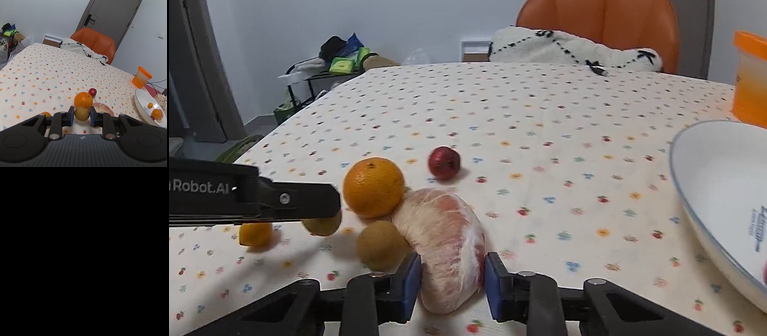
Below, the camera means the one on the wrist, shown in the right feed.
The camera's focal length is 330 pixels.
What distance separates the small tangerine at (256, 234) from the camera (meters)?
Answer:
0.194 m
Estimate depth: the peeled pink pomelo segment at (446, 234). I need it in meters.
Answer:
0.146 m
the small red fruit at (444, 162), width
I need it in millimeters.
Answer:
24 mm
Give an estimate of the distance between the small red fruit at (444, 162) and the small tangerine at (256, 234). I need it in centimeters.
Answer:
14.4 cm
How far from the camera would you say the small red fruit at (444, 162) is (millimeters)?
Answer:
234 mm
